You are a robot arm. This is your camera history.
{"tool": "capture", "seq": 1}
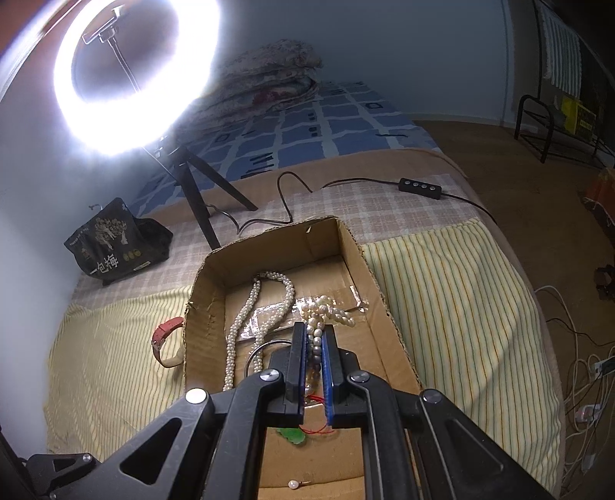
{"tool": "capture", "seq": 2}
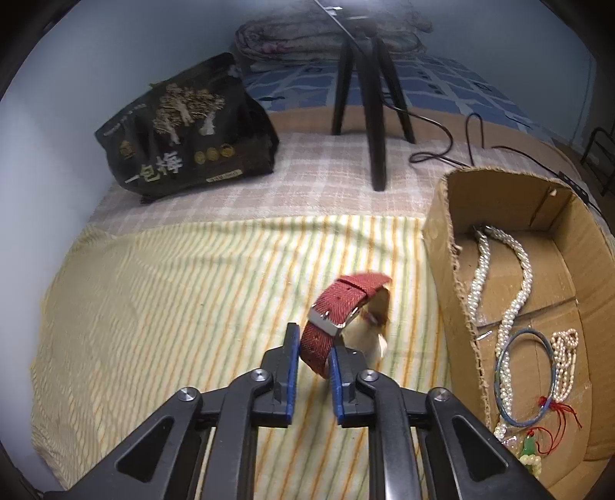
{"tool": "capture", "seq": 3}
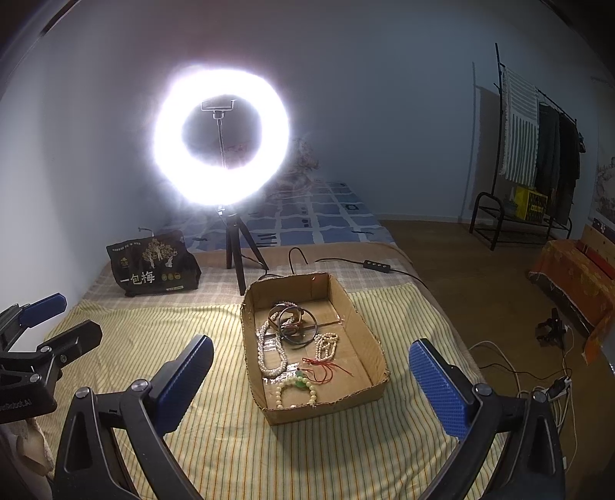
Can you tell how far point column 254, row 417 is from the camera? Estimated at 270 mm.
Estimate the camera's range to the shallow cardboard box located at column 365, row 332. It's 340 mm away.
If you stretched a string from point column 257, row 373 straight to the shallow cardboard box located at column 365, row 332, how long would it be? I get 170 mm.
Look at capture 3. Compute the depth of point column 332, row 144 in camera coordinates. Its depth is about 1522 mm.
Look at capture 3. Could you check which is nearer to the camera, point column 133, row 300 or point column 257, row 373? That would be point column 257, row 373.
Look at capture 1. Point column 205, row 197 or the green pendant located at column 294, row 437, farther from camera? It would be point column 205, row 197.
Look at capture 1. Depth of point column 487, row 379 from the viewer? 158 mm from the camera.
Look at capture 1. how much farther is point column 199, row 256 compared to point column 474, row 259 Approximately 125 mm.
